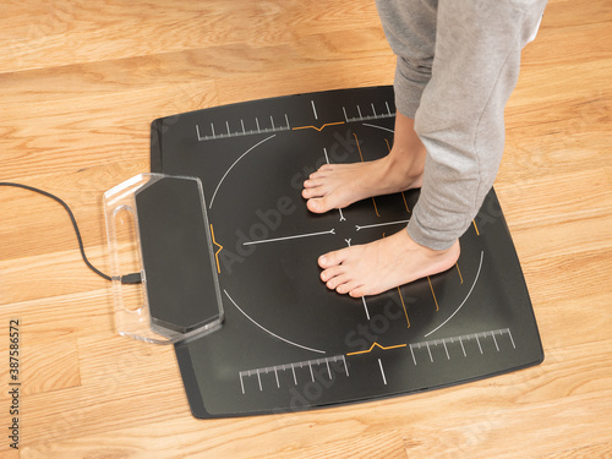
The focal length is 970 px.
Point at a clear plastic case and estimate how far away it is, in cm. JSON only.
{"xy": [162, 260], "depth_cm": 171.7}
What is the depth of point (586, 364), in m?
1.67
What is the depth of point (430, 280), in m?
1.72
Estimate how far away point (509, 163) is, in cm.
185.6
